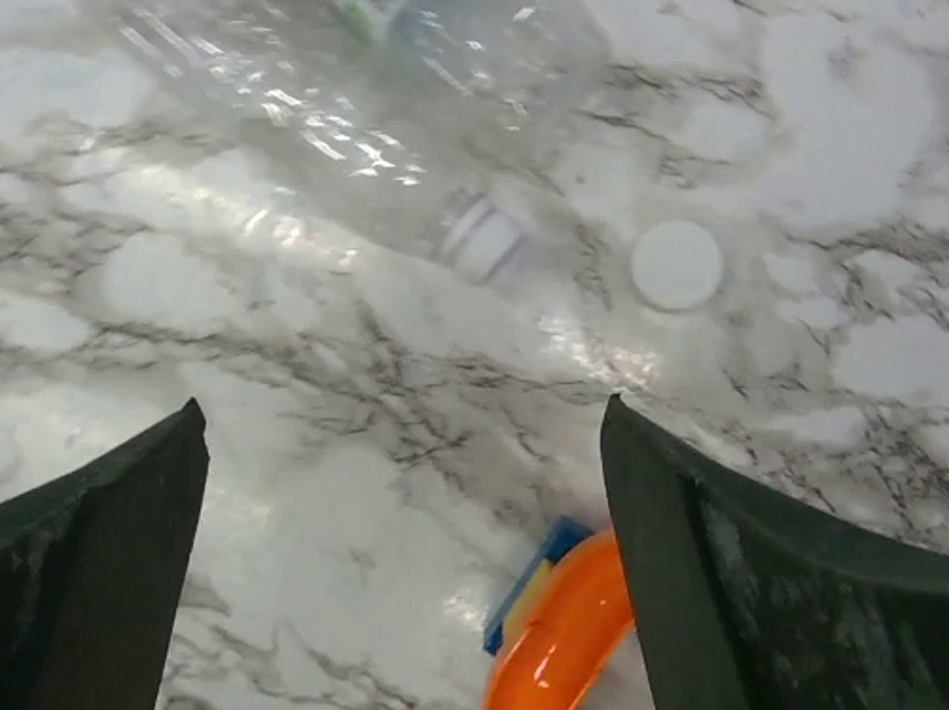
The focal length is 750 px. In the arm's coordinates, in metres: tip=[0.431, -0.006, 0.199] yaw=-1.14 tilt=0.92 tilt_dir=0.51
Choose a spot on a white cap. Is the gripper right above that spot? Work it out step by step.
White cap: at (679, 256)
Going straight down, the gripper lands at: (460, 390)
Gap right in the picture: about 0.094 m
Gap up in the picture: about 0.056 m
Picture right, in the arm's axes = (cos(yaw), sin(yaw)) = (cos(-1.14), sin(-1.14)) = (0.418, -0.909)
Picture up, in the arm's axes = (-sin(yaw), cos(yaw)) = (0.909, 0.418)
Move = gap right * picture right + gap up * picture up = 0.094 * (0.418, -0.909) + 0.056 * (0.909, 0.418) = (0.090, -0.062) m
Target = tip + move = (0.431, -0.006) + (0.090, -0.062) = (0.521, -0.068) m
Length of the move = sqrt(0.090^2 + (-0.062)^2) = 0.109 m
Lined up (within 0.02 m)? 0.109 >= 0.02, so no
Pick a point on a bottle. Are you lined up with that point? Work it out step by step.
Bottle: at (241, 48)
Going straight down, the gripper lands at: (460, 390)
Gap right in the picture: about -0.101 m
Gap up in the picture: about 0.160 m
Picture right, in the arm's axes = (cos(yaw), sin(yaw)) = (cos(-1.14), sin(-1.14)) = (0.418, -0.909)
Picture up, in the arm's axes = (-sin(yaw), cos(yaw)) = (0.909, 0.418)
Move = gap right * picture right + gap up * picture up = -0.101 * (0.418, -0.909) + 0.160 * (0.909, 0.418) = (0.103, 0.159) m
Target = tip + move = (0.431, -0.006) + (0.103, 0.159) = (0.534, 0.153) m
Length of the move = sqrt(0.103^2 + 0.159^2) = 0.189 m
Lined up (within 0.02 m)? 0.189 >= 0.02, so no
